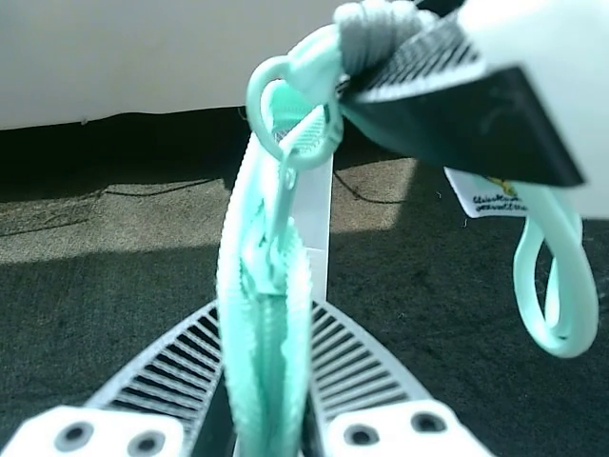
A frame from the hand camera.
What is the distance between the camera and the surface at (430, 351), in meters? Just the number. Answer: 0.304
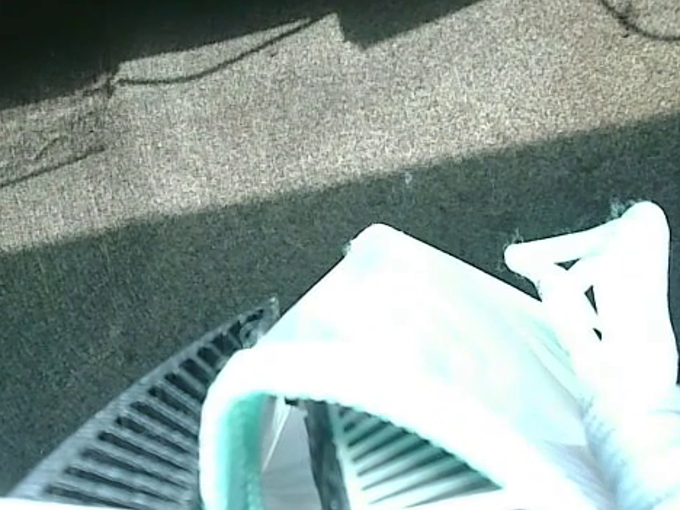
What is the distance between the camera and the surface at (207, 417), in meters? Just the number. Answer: 0.092
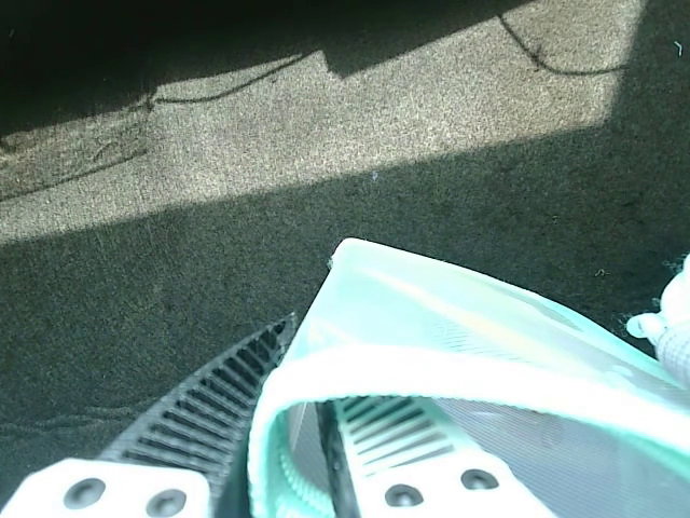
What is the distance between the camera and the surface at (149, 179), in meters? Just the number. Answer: 0.287
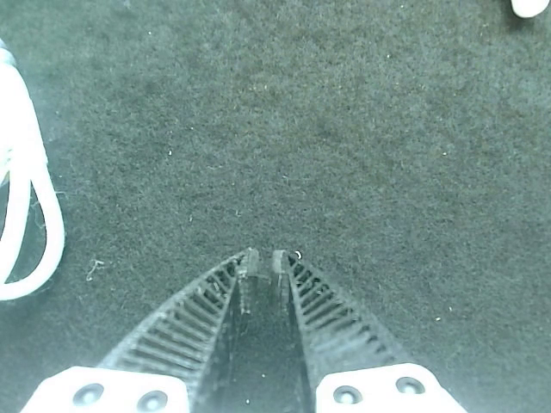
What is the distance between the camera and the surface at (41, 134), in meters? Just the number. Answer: 0.153
